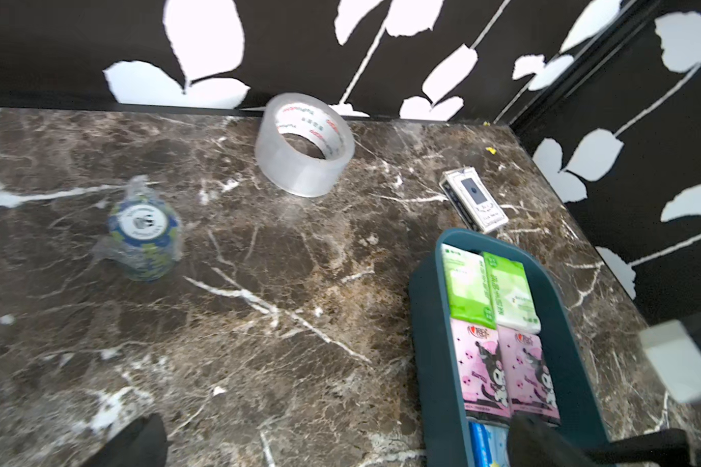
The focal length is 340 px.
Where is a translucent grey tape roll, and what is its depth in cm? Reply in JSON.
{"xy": [298, 113], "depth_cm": 38.3}
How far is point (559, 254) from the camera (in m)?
0.544
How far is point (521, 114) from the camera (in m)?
0.738
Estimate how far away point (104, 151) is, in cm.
29.4
